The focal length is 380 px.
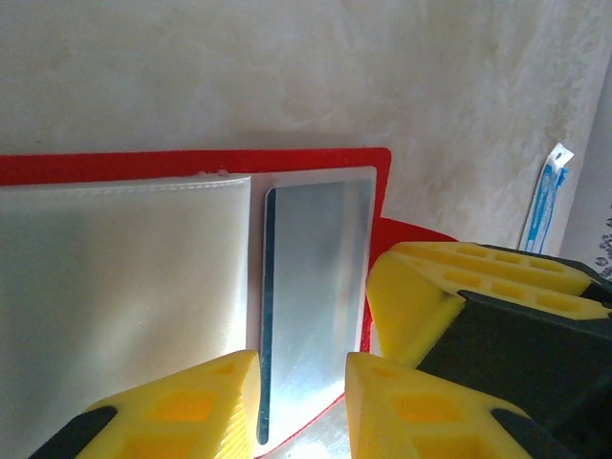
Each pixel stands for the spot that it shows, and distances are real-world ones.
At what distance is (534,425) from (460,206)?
184mm

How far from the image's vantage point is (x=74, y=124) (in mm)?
74

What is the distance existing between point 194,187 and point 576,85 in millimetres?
434

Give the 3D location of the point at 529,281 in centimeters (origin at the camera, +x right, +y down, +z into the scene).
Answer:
(7.3, 1.6, 11.9)

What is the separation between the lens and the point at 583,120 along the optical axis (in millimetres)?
434

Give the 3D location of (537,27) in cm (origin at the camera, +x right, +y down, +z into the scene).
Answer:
(16.1, -13.9, 25.1)

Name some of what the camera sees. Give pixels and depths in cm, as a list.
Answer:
- blue credit card [311,287]: 12.5 cm

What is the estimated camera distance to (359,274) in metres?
0.145

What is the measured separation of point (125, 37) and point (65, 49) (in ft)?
0.040

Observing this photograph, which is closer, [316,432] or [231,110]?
[231,110]

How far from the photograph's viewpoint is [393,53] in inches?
5.65

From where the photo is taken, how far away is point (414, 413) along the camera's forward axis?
0.233 ft

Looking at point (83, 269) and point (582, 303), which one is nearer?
point (83, 269)

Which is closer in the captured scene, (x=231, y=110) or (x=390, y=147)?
(x=231, y=110)

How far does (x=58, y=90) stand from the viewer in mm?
71

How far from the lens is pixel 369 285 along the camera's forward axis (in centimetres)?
13.1

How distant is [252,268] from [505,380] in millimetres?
69

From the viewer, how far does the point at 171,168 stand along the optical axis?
8.9 centimetres
